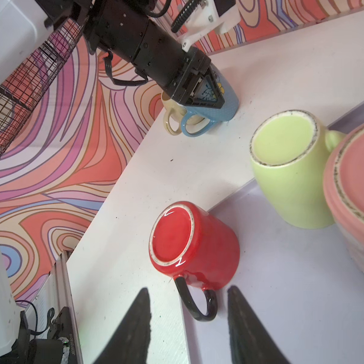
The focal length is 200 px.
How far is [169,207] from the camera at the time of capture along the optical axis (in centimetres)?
25.9

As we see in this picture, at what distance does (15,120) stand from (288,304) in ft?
2.080

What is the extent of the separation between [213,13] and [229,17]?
2.3 centimetres

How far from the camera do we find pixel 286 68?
35.9 centimetres

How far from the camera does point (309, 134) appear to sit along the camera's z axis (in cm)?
15.8

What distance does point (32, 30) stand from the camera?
0.199 m

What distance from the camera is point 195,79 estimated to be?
288mm

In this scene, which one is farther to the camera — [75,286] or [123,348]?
[75,286]

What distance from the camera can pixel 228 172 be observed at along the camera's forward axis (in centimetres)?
34.1

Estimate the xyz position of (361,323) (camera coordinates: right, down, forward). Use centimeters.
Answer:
(14.8, 10.9, 16.6)

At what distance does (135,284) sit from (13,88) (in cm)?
49.0

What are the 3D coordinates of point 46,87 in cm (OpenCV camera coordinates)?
(-33.3, -21.8, 50.6)

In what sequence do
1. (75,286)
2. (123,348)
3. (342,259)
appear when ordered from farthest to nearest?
(75,286)
(342,259)
(123,348)

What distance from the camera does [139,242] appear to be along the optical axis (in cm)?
41.4

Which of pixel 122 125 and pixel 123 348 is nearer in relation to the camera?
pixel 123 348

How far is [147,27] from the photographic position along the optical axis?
0.812 feet

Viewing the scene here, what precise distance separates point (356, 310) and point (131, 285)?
0.322 metres
